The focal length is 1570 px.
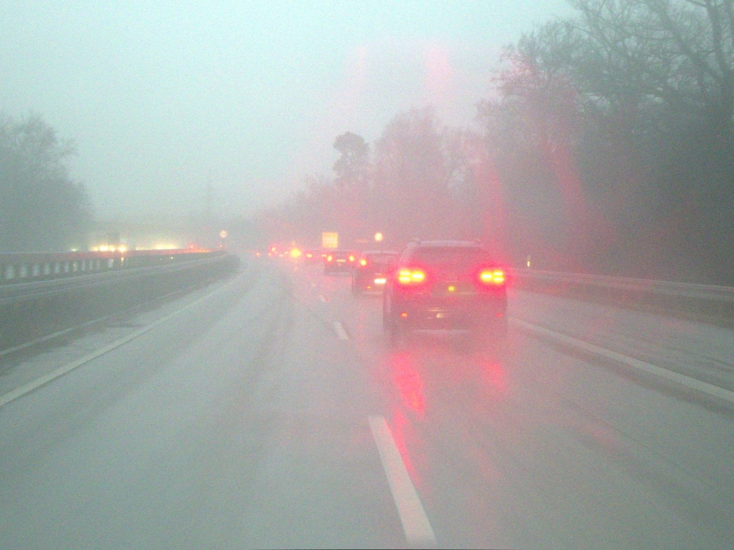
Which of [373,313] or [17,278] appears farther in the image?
[17,278]

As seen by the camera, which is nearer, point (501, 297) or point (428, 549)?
point (428, 549)

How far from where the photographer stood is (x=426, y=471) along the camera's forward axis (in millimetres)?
10518

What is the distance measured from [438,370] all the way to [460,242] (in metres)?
1.93

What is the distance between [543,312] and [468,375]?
57.4 inches

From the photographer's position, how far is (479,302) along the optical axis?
23407mm

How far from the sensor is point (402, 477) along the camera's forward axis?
34.2ft

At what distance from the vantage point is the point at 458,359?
23373 mm

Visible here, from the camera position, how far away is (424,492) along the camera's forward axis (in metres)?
9.74

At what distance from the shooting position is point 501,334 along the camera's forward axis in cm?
2335

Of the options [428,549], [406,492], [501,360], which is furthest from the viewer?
[501,360]

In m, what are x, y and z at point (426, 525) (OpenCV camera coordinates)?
(0.33, 1.38, 8.70)

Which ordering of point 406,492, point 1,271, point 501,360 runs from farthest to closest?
point 1,271
point 501,360
point 406,492

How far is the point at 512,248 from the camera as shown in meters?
23.5

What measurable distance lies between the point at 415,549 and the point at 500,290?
15.5m

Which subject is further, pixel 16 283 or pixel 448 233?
pixel 16 283

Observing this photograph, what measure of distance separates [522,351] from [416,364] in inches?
62.6

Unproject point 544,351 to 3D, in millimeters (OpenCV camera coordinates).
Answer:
(2634, 1127, 23351)

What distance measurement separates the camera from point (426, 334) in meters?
23.5

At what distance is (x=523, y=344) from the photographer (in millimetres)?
23423

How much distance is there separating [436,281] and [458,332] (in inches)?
32.7

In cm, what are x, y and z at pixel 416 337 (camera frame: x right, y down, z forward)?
(73, 92, 2342)

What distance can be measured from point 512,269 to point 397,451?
1192 centimetres
